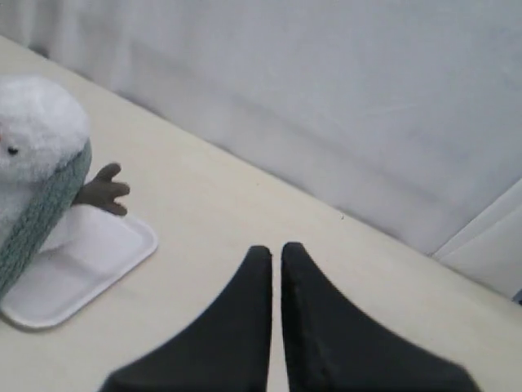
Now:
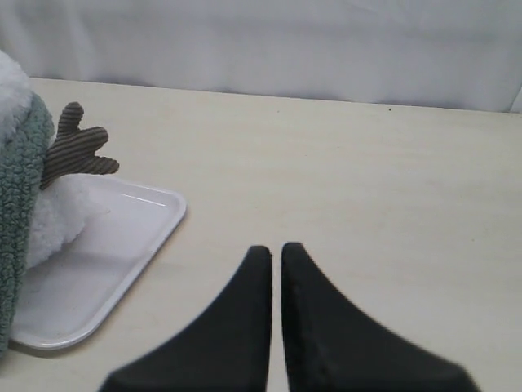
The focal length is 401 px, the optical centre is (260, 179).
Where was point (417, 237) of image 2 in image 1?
hidden
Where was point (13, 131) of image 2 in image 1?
[64, 165]
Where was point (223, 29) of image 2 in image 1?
[240, 103]
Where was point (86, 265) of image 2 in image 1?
[67, 267]
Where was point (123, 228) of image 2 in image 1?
[103, 245]
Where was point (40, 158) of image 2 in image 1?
[76, 191]
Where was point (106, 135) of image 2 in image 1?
[127, 189]
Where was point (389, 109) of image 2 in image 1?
[342, 217]
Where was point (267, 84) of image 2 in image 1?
[257, 156]
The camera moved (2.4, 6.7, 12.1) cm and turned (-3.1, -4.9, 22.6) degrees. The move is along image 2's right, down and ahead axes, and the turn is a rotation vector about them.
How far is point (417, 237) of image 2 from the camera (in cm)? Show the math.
In image 1: hidden, so can't triangulate
Depth ~ 41.1 cm
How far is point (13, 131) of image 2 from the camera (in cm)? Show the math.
In image 1: (64, 165)
Lens distortion: small
Without the rotation = (64, 165) rotated by (3.1, 4.9, -22.6) degrees = (109, 212)
Parallax in x = 109 - 13 = 96 px
Pixels from centre = 109 - 260 = -151 px
Depth = (focal length * move right - pixels from centre * move ahead) / parallax = (401 * 2.4 - (-151) * 12.1) / 96 = (962.4 - (-1827.1)) / 96 = 2789.5 / 96 = 29.1 cm
